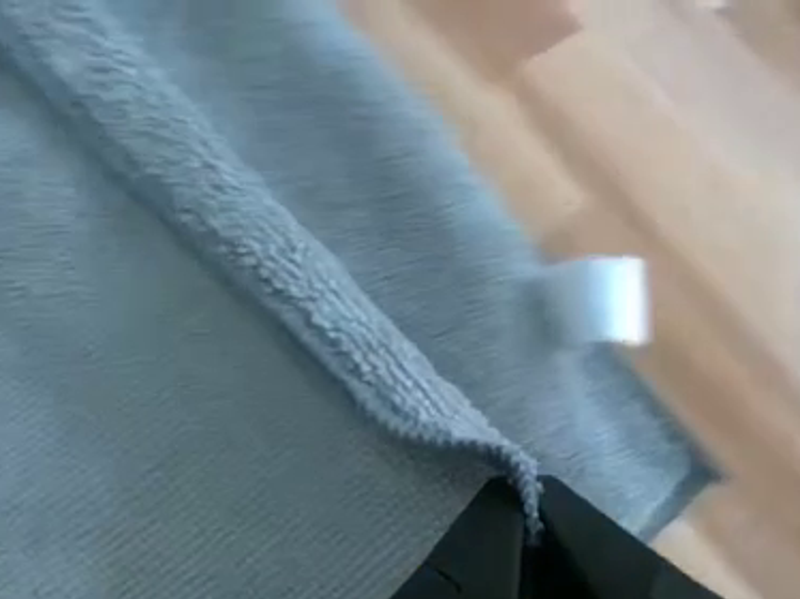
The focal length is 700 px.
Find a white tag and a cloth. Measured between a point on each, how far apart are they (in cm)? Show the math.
White tag: at (595, 285), depth ≈ 18.5 cm
Cloth: at (155, 268), depth ≈ 16.8 cm
Gap in the image plane ≈ 11.0 cm
Depth gap = 18.5 - 16.8 = 1.7 cm
Distance = √(gap in the image plane² + depth gap²) = √(11.0² + 1.7²) = 11.1 cm
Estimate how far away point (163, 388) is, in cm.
16.1
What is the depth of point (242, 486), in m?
0.156
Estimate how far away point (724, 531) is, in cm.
17.5
